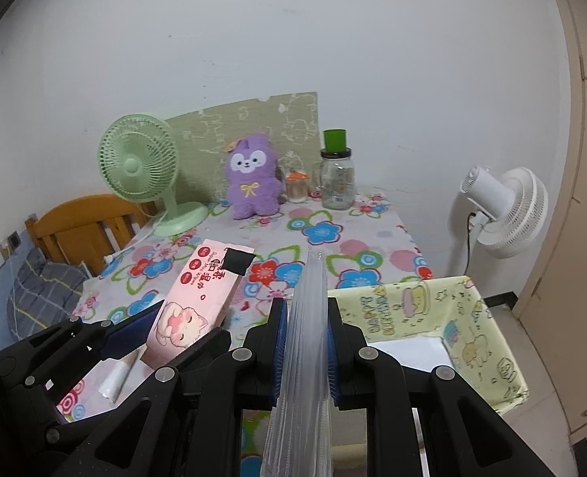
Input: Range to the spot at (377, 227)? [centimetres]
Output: 50.6 cm
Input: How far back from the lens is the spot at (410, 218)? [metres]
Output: 0.757 m
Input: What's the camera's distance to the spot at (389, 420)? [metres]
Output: 0.046 m
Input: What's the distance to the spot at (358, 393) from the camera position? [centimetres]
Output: 6.4 cm
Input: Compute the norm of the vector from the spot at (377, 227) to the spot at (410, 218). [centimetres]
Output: 32.6 cm
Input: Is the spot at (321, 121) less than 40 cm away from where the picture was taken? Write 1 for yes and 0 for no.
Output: 0
